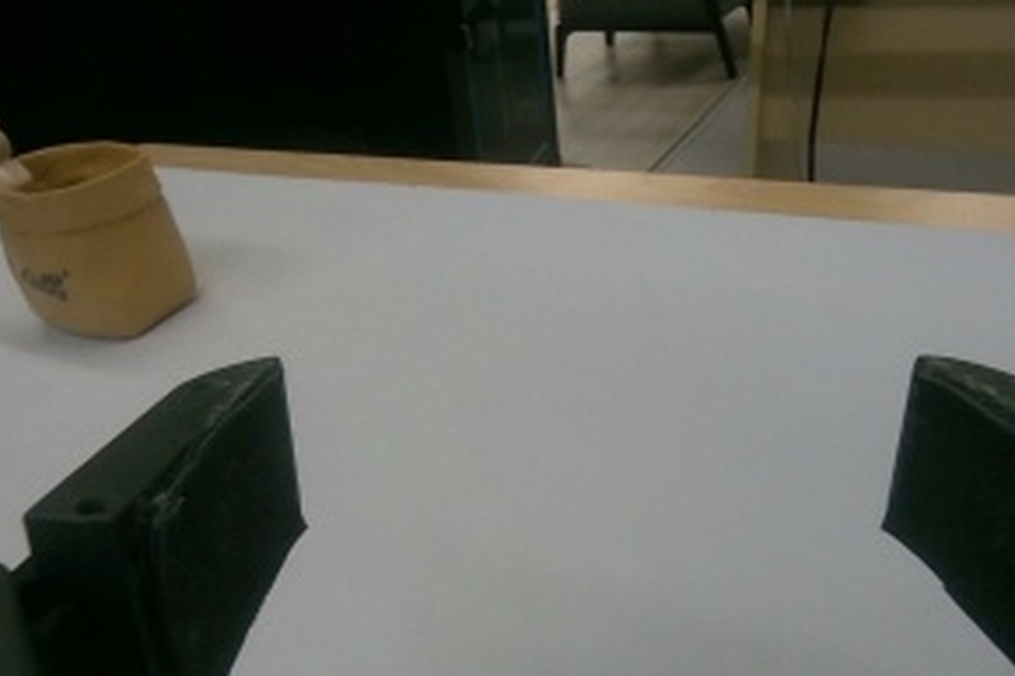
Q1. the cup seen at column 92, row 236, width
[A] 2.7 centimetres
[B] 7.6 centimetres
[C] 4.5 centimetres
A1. [B] 7.6 centimetres

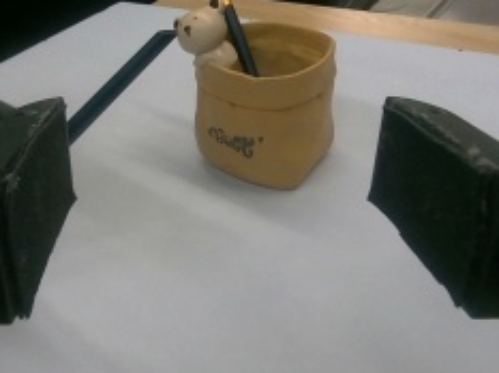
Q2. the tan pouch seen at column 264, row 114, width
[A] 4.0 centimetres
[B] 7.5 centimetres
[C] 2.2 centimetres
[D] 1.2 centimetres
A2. [B] 7.5 centimetres

